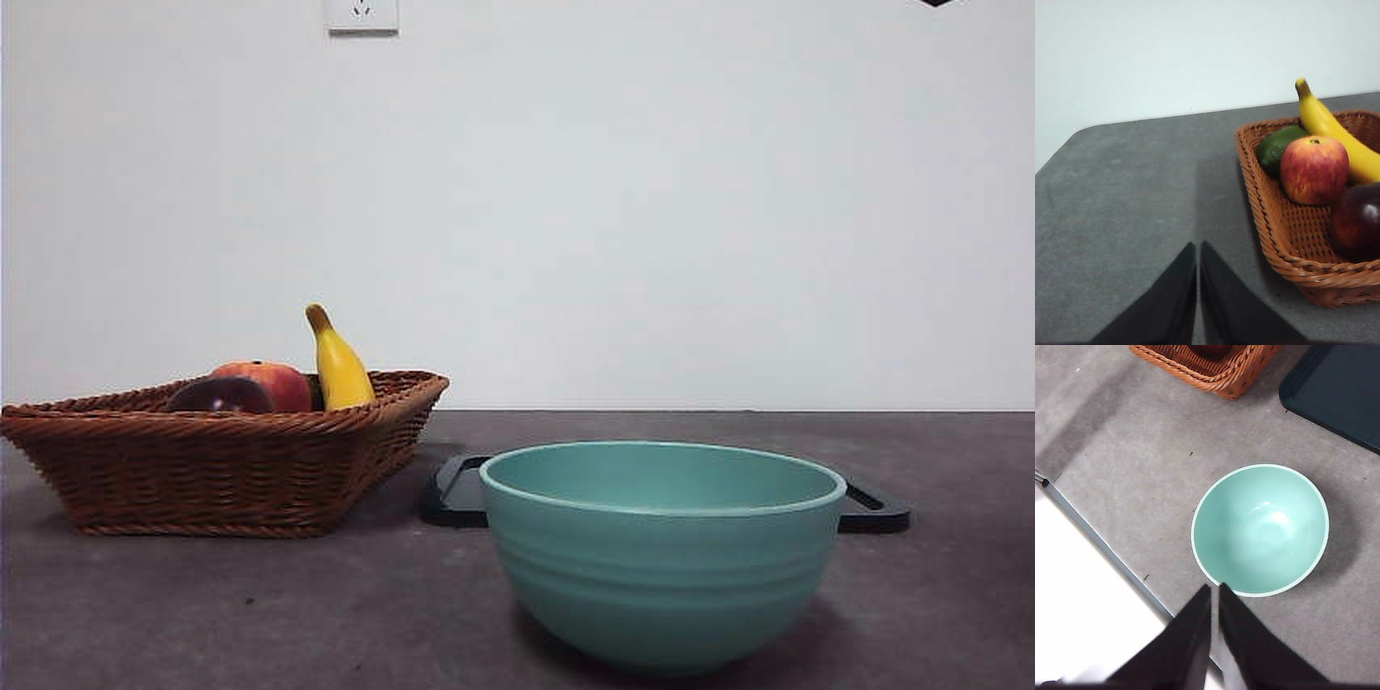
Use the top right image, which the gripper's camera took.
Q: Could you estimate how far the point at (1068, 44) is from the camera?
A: Roughly 65.3 centimetres from the viewpoint.
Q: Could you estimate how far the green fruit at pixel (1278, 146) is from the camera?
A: Roughly 39.1 centimetres from the viewpoint.
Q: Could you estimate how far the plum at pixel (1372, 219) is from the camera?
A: Roughly 24.8 centimetres from the viewpoint.
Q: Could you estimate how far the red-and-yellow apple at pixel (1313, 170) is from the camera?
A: Roughly 32.6 centimetres from the viewpoint.
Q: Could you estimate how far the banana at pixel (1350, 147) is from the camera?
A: Roughly 37.7 centimetres from the viewpoint.
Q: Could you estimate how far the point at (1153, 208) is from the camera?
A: Roughly 40.7 centimetres from the viewpoint.
